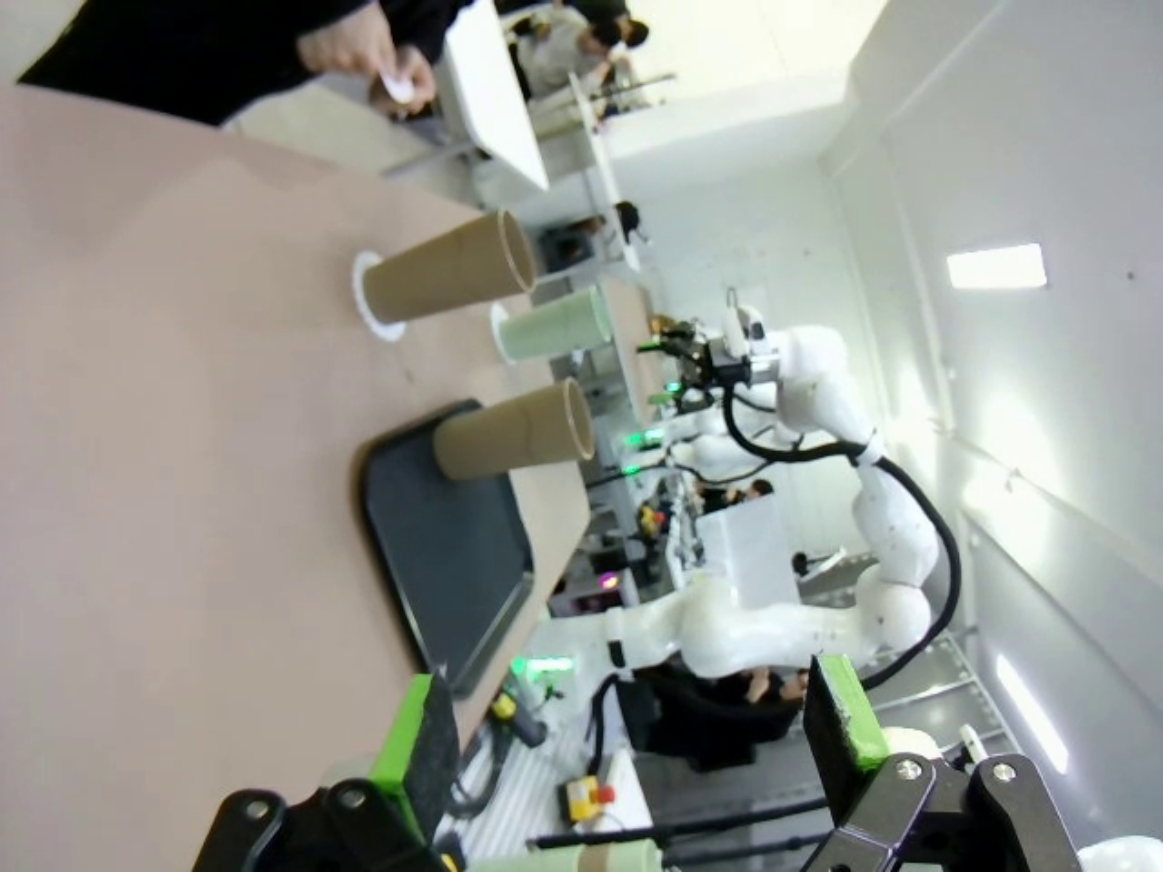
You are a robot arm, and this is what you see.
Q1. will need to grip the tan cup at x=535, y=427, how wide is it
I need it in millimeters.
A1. About 69 millimeters, judging by the image.

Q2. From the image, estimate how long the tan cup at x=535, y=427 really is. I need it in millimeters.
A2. 170 millimeters or so.

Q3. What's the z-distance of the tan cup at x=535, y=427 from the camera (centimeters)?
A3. The depth is 66.4 centimeters.

